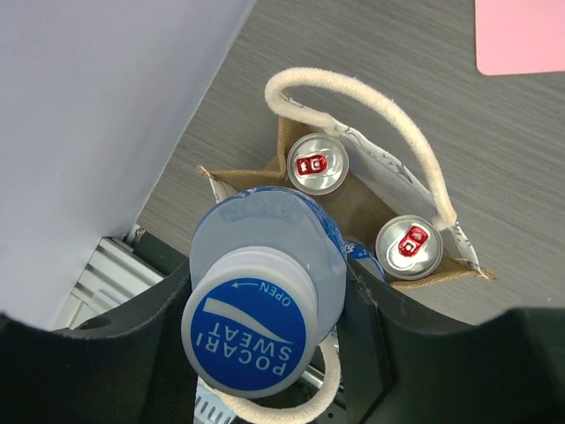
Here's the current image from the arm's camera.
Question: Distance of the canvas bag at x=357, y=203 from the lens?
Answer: ~0.412 m.

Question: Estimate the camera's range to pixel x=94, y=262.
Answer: ~0.464 m.

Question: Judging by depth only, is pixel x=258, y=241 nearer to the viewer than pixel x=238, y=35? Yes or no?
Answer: Yes.

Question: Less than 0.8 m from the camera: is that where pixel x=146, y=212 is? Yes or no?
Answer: Yes.

